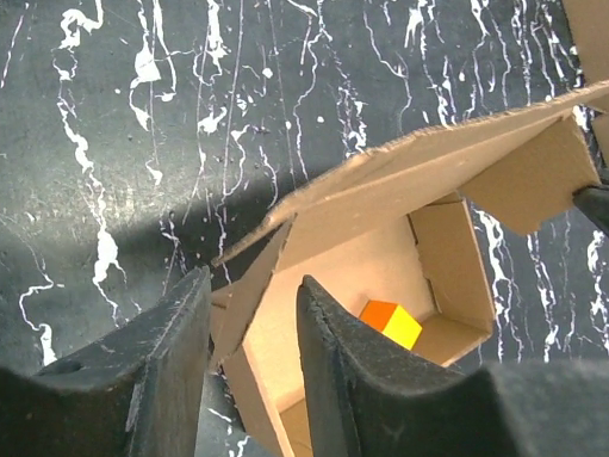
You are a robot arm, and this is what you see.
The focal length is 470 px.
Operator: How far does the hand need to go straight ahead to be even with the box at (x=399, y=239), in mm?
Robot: 135 millimetres.
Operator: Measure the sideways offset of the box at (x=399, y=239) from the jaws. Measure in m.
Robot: 0.107 metres to the right.
